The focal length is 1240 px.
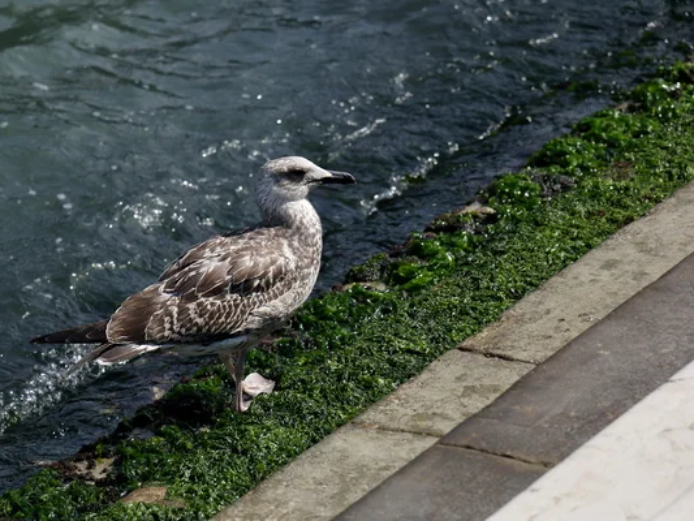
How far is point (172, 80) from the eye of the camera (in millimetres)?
12241

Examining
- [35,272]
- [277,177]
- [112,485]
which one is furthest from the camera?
[35,272]

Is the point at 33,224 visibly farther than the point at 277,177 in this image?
Yes

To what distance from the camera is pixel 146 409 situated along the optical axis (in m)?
6.90

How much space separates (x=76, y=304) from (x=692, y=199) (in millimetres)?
4307

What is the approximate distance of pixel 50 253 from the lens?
9532 mm

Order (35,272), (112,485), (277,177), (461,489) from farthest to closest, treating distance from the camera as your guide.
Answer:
1. (35,272)
2. (277,177)
3. (112,485)
4. (461,489)

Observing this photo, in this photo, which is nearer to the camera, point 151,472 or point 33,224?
point 151,472

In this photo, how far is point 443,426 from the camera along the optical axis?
225 inches

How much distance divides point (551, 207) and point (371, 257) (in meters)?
1.31

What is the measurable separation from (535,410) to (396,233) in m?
3.62

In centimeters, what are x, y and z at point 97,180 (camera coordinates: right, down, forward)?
(-212, -68, 1057)

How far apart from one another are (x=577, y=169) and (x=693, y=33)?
13.3ft

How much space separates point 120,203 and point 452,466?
216 inches

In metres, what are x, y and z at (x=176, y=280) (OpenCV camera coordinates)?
(-0.94, 0.11, 6.82)

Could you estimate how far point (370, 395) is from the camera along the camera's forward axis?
245 inches

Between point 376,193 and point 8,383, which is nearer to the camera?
point 8,383

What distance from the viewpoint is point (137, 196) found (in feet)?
33.5

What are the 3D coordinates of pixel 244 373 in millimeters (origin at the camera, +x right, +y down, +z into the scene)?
(-579, 634, 6994)

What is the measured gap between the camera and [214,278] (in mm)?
6776

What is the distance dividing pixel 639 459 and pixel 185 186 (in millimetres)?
6037

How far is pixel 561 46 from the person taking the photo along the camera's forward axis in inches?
488

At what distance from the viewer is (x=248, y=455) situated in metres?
5.89
